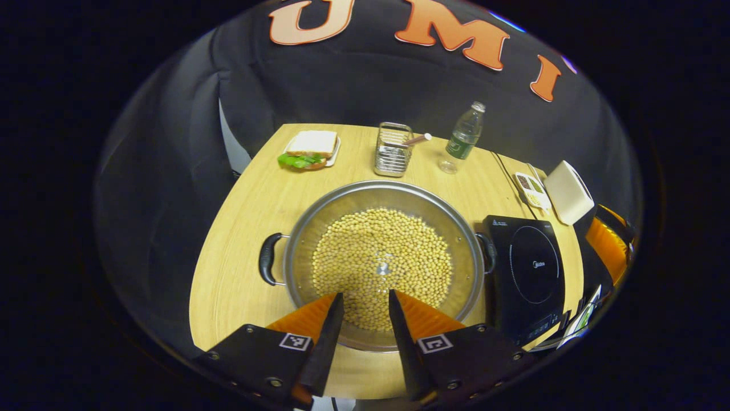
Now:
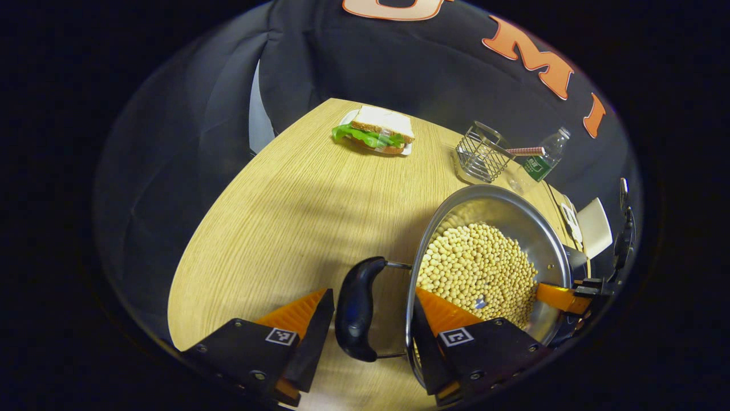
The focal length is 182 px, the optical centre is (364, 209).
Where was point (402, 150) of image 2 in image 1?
[326, 163]
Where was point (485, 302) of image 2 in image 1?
[387, 270]
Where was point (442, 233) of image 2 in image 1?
[340, 218]
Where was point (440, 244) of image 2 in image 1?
[338, 226]
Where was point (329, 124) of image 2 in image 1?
[279, 151]
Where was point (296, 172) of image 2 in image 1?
[257, 194]
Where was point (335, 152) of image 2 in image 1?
[280, 176]
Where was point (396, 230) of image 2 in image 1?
hidden
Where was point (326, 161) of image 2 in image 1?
[275, 183]
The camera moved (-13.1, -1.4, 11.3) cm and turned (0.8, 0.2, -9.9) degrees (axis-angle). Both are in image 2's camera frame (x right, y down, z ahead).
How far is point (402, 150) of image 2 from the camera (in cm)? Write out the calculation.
Same point in image 1: (326, 163)
Lens distortion: too large to triangulate
Depth by eye ~ 28.5 cm
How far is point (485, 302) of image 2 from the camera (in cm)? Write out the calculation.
Same point in image 1: (387, 270)
Lens distortion: too large to triangulate
Depth by eye ~ 15.7 cm
